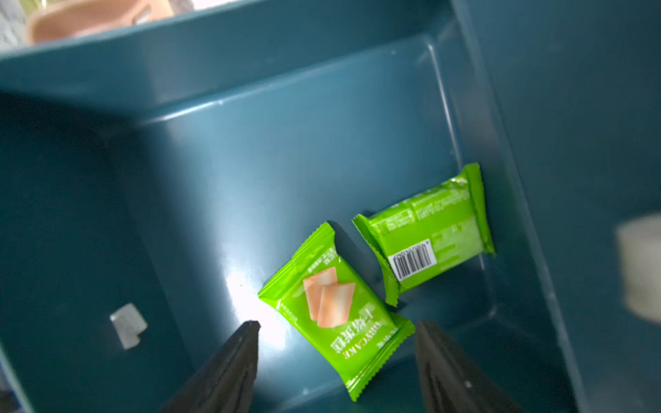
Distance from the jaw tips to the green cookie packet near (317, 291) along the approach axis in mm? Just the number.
36
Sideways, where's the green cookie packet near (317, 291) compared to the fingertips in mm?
9 to the left
